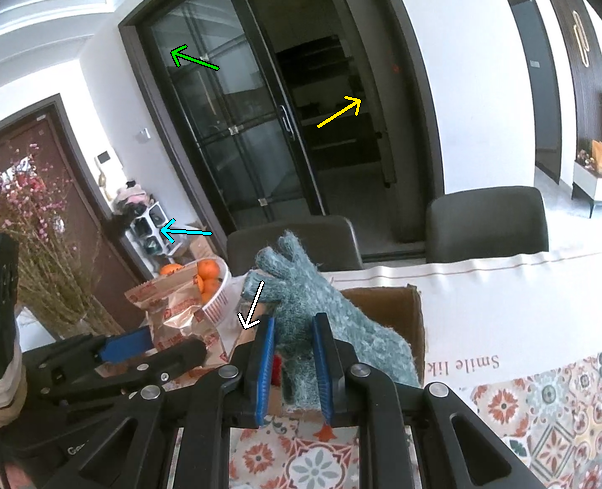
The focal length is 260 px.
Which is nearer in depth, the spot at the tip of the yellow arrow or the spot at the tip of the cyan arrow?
the spot at the tip of the cyan arrow
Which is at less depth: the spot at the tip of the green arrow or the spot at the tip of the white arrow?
the spot at the tip of the white arrow
